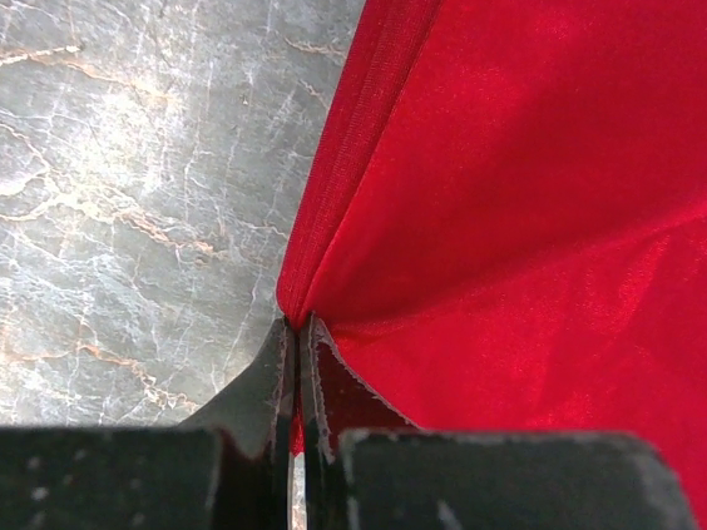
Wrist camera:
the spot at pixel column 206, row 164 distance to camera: 15.5 centimeters.
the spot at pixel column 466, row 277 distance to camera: 15.8 centimeters.
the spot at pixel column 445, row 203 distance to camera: 15.0 centimeters.
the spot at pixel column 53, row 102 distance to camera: 14.7 centimeters.
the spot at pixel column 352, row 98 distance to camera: 14.2 centimeters.
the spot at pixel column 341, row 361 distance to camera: 11.0 centimeters.
